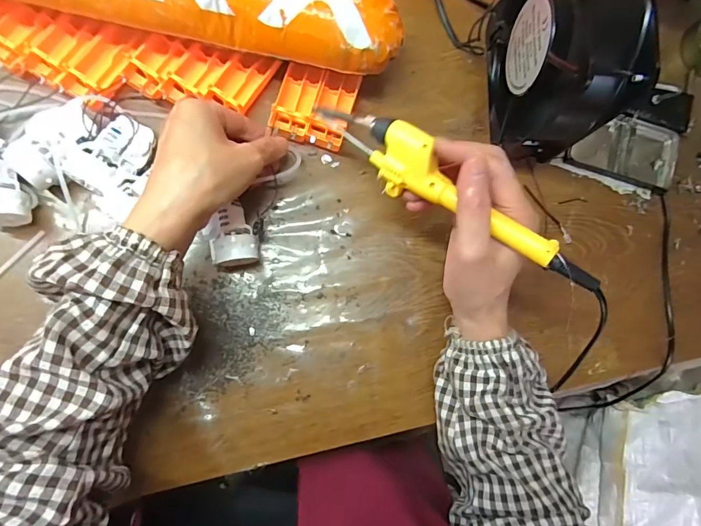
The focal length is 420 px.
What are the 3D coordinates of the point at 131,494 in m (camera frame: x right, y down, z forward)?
(-0.174, 0.185, 0.329)

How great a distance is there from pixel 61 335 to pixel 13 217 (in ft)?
0.52

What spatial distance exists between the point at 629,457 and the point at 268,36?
60.1 centimetres

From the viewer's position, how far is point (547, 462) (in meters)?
0.32

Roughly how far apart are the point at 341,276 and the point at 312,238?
4.4 cm

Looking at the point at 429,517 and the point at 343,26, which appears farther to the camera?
the point at 343,26

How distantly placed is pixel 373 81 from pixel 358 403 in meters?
0.30

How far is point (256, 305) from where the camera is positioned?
0.37 metres

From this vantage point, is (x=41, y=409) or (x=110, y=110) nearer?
(x=41, y=409)

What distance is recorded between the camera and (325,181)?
0.40m

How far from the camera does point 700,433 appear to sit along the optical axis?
52.0 cm

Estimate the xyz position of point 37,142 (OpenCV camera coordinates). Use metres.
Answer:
(-0.245, -0.093, 0.344)

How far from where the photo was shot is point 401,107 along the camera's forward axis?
41.5cm

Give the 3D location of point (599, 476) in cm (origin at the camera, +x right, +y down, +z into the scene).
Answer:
(31.9, 27.4, 50.7)

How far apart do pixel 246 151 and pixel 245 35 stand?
11.1cm

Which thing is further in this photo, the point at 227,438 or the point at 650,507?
the point at 650,507

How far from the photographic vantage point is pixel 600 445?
50.2 centimetres

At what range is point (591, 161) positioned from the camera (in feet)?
1.36

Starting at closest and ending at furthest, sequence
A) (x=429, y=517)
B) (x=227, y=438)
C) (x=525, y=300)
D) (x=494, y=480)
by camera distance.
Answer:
1. (x=429, y=517)
2. (x=494, y=480)
3. (x=227, y=438)
4. (x=525, y=300)

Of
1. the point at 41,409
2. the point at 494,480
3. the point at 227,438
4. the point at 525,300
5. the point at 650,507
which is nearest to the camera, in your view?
the point at 41,409

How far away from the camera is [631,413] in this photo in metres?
0.48

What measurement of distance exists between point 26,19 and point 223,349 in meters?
0.32

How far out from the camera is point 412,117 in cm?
41.5
